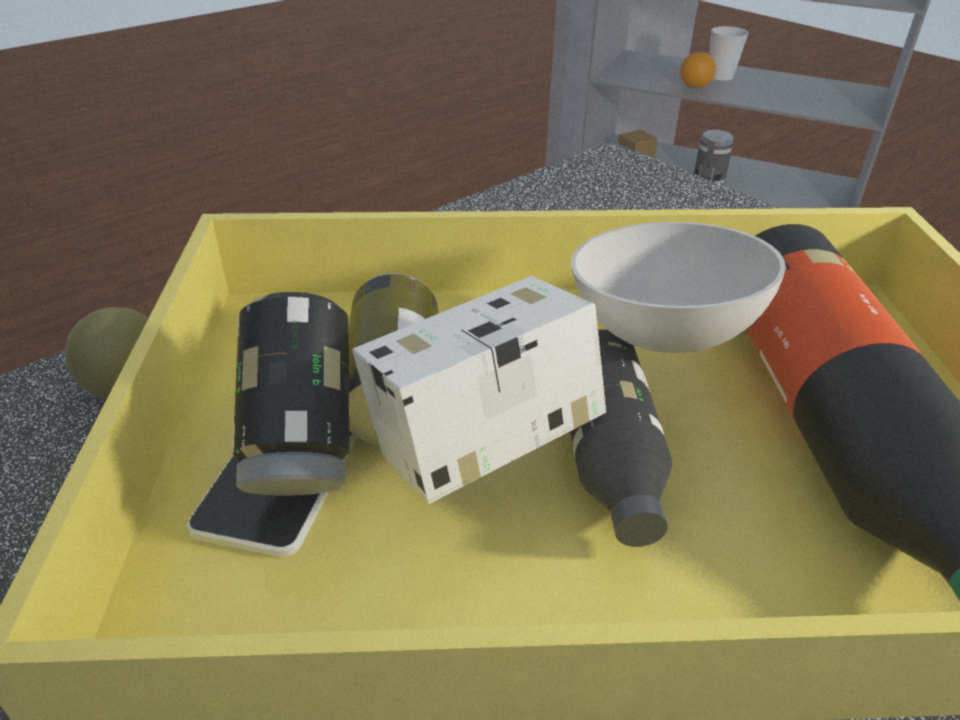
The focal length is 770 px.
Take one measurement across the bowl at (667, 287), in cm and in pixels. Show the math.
Physical size ≈ 12.3 cm
Edge pixels: (577, 287), (778, 287)
Size in pixels = 778 - 577 = 201 px
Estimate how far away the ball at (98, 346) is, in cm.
52.5
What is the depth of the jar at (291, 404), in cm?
45.0
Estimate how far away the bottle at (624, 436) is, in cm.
47.1
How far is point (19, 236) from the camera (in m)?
2.506
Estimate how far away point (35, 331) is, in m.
2.096
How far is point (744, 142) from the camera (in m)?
3.202
